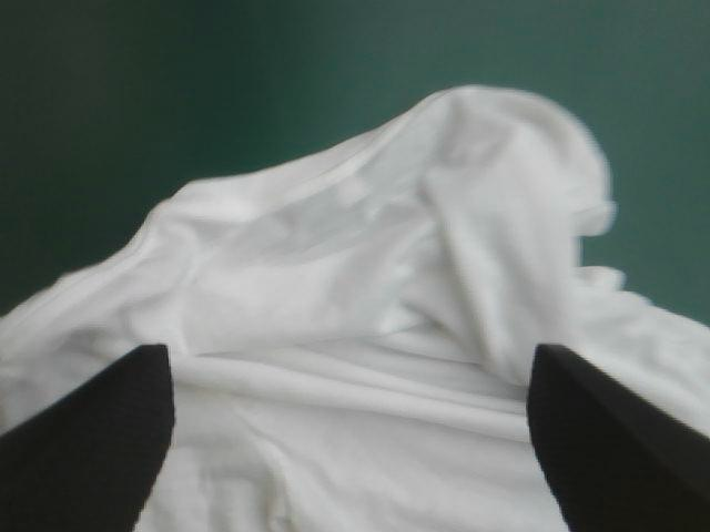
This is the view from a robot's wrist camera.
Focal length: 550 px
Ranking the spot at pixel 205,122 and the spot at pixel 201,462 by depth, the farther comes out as the spot at pixel 205,122.
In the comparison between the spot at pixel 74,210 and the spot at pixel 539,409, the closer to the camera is the spot at pixel 539,409.
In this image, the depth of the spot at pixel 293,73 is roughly 31.3cm.
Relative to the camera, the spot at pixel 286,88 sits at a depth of 31.2cm.
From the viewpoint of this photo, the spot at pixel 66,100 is 29.5cm away.
